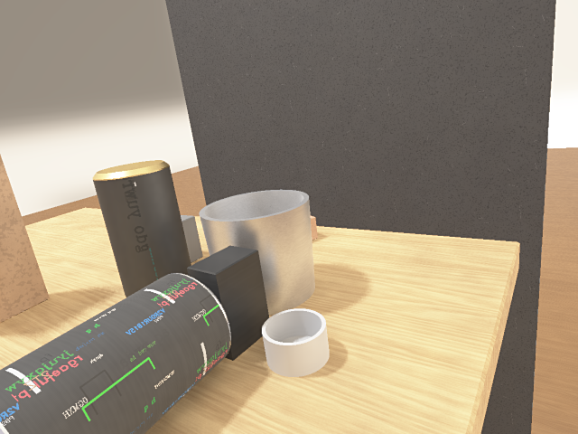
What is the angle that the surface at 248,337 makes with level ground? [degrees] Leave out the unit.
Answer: 90
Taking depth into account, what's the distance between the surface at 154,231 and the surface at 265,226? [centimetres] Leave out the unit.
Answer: 11.3
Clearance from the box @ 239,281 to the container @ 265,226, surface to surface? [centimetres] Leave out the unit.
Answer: 0.5
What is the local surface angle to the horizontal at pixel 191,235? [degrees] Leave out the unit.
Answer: 90
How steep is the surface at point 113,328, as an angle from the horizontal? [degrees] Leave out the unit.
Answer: 19
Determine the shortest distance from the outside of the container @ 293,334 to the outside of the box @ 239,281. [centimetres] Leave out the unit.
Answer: 1.5
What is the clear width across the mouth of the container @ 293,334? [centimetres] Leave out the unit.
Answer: 3.6
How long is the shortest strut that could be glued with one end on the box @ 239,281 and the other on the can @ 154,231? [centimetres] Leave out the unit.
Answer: 8.9
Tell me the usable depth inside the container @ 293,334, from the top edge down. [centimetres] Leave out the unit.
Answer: 2.0
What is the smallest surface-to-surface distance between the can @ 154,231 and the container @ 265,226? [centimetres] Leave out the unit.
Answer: 3.5
